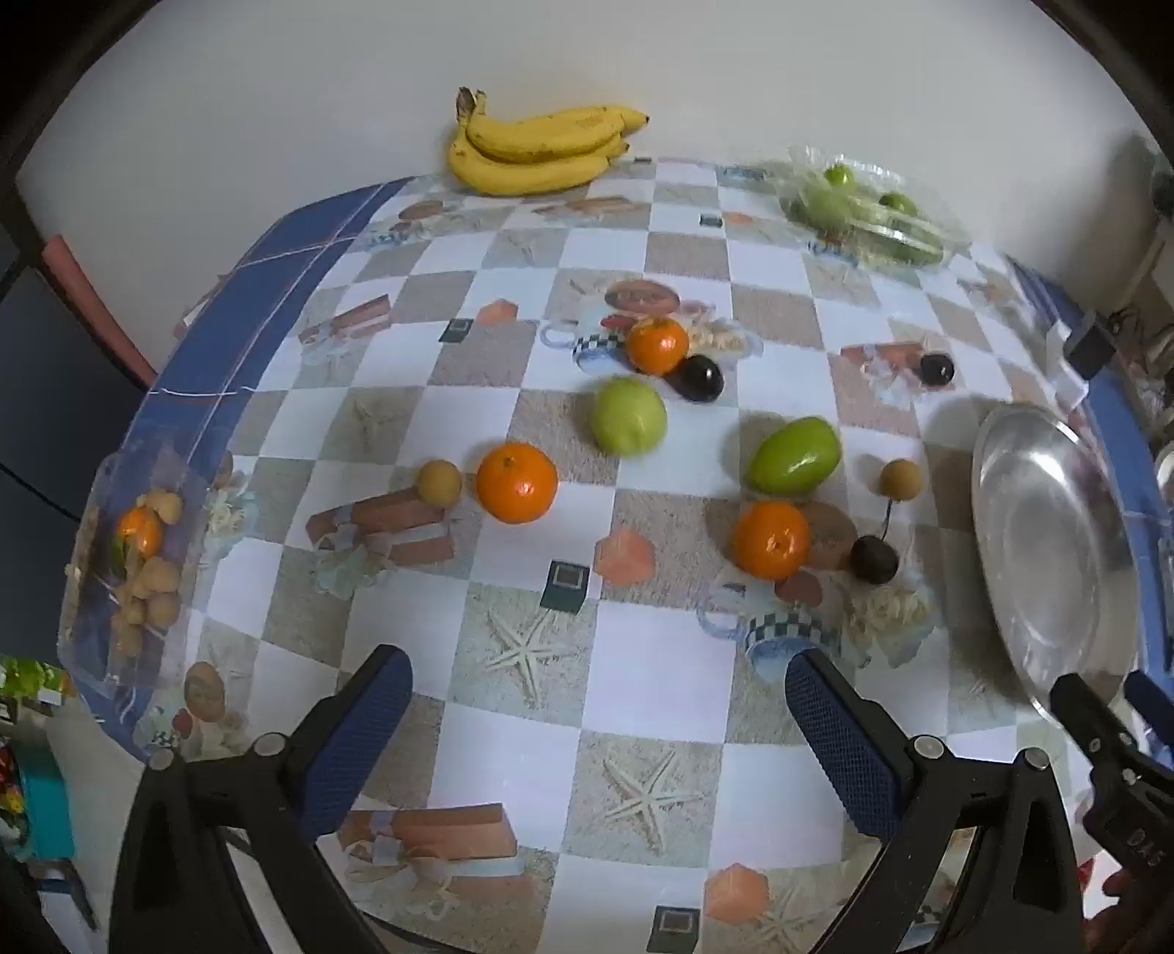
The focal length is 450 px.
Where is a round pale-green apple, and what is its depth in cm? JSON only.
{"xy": [629, 415], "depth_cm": 21.6}
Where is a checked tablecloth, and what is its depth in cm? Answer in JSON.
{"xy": [646, 646], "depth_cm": 20.4}
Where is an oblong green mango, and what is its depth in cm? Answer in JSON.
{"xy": [793, 456], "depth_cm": 20.7}
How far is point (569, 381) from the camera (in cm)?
26.9
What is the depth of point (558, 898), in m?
0.155
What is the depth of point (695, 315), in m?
0.287
